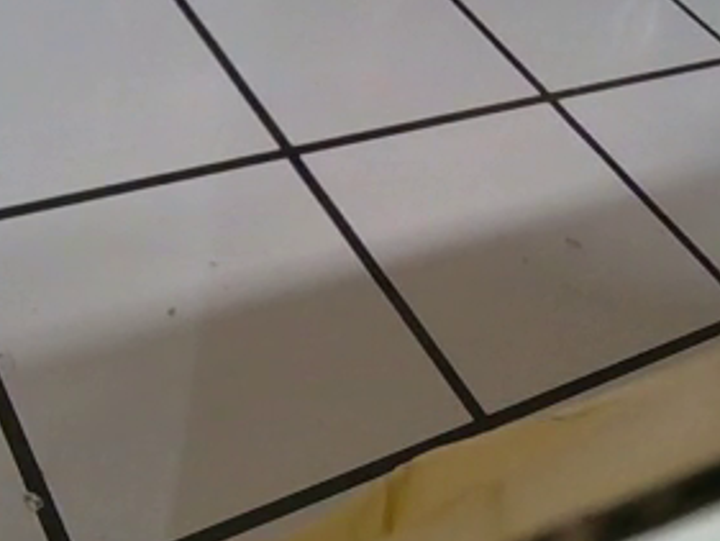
<question>If I drew a straight line from the surface at (x=170, y=283) to the surface at (x=554, y=75), how long would it be? Measure in inches. Tell me briefly.</question>
<answer>I'd say 6.6in.</answer>
<question>depth from camera for the surface at (x=554, y=75)
Measure in inches. Tell me briefly.</question>
<answer>Maybe 13.9in.</answer>
<question>Depth estimate for the surface at (x=349, y=485), please. Measure in inches. Tell me briefly.</question>
<answer>Depth: 8.7in.</answer>
